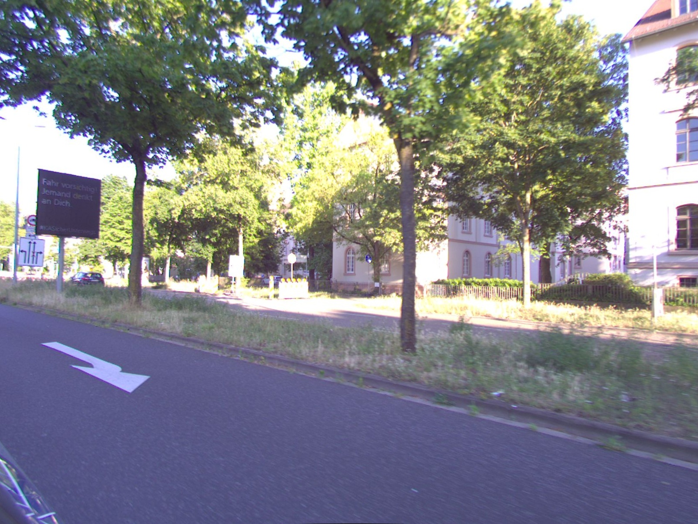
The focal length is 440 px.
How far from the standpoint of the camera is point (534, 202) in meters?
18.4

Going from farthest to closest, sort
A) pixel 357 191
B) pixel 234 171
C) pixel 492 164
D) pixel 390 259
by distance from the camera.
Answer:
pixel 234 171 > pixel 390 259 > pixel 357 191 > pixel 492 164

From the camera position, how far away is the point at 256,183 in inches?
1439

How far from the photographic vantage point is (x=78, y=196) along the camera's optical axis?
1952cm

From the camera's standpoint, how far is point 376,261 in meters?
31.2

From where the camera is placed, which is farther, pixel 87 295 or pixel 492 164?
pixel 87 295

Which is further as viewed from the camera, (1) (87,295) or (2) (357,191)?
(2) (357,191)

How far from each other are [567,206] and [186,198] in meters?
29.4

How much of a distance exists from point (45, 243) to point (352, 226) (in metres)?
19.5

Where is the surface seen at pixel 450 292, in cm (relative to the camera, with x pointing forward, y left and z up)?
(2611, -614, -178)

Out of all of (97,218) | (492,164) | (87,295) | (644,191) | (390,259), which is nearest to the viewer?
(492,164)

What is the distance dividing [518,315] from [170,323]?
12440 millimetres

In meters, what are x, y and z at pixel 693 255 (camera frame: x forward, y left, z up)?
(20.46, -16.43, 0.30)

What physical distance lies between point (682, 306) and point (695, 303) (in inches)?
16.4

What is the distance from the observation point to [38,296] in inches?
751

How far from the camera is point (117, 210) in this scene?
190ft

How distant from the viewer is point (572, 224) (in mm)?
17278

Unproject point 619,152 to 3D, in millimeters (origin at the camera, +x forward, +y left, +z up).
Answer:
(17146, -10781, 4231)

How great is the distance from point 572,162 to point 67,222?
67.2 ft

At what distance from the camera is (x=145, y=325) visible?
411 inches

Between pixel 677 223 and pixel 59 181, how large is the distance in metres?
28.8

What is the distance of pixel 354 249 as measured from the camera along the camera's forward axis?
121 feet

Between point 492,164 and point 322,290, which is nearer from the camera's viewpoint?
point 492,164
